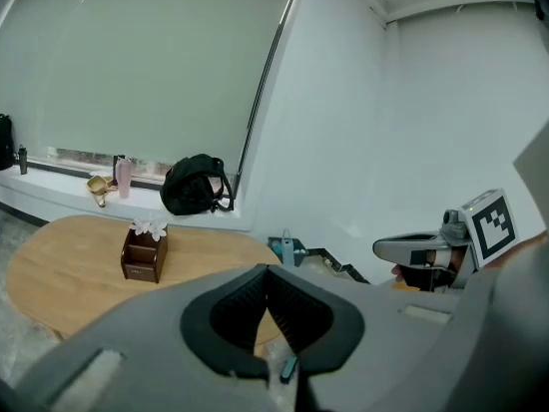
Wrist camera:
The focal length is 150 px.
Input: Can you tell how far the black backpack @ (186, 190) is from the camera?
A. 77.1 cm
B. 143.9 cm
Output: A.
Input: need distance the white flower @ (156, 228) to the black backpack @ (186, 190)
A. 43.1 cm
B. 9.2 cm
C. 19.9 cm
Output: A.
